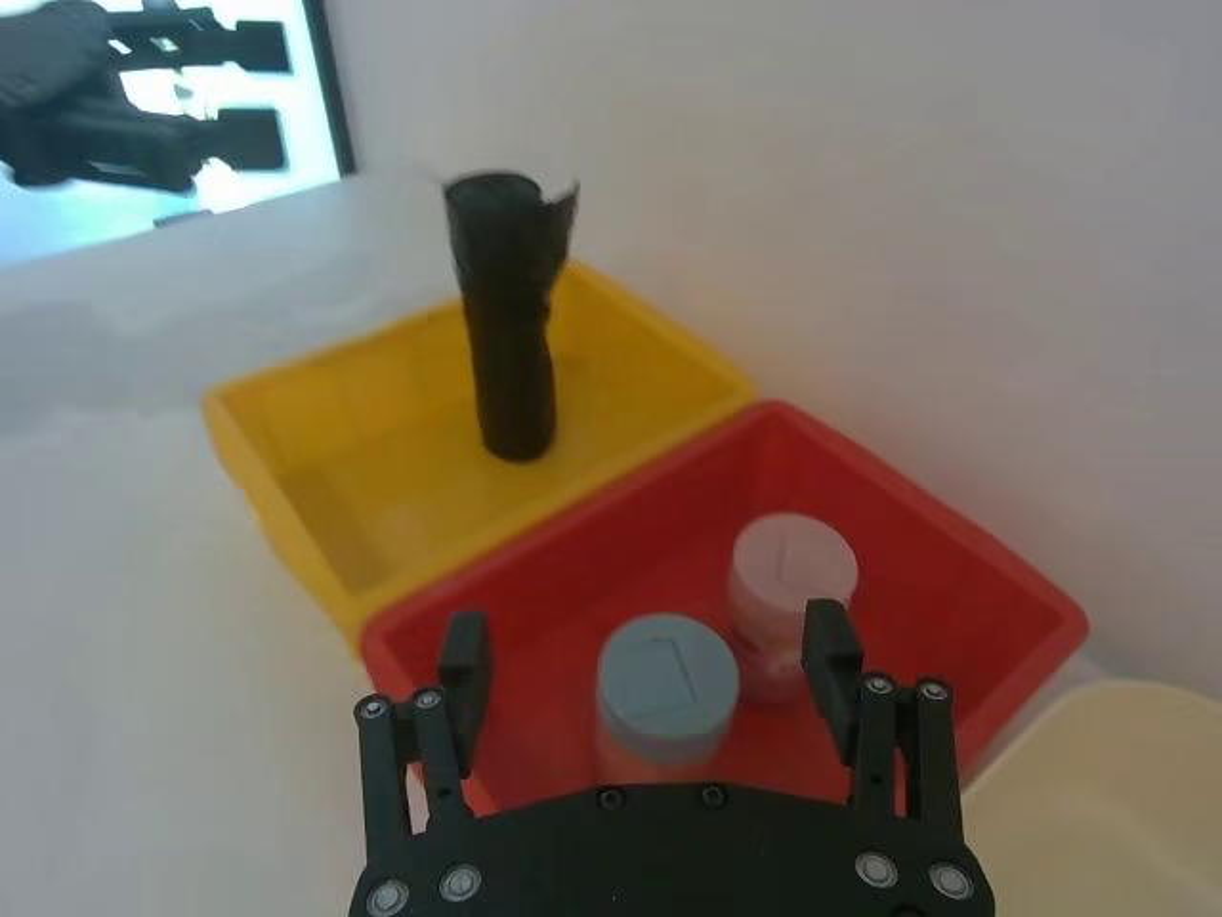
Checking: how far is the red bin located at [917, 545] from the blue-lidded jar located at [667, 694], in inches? 6.4
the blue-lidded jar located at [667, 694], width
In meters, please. 0.049
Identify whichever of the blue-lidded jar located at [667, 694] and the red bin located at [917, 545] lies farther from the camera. red bin
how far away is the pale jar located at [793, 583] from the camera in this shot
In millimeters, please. 297
